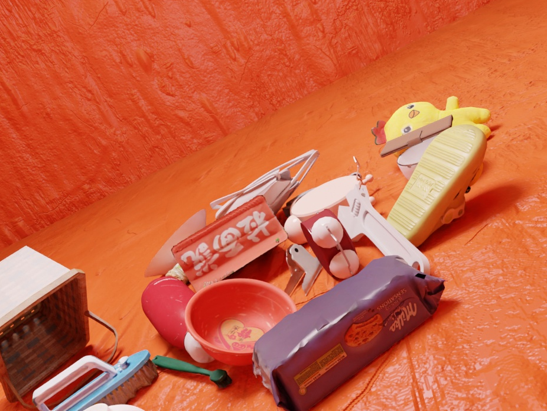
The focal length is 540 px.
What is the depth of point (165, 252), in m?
1.05
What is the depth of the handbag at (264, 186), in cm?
103.9
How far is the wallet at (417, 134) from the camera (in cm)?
88.9
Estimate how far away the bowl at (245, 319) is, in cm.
63.2
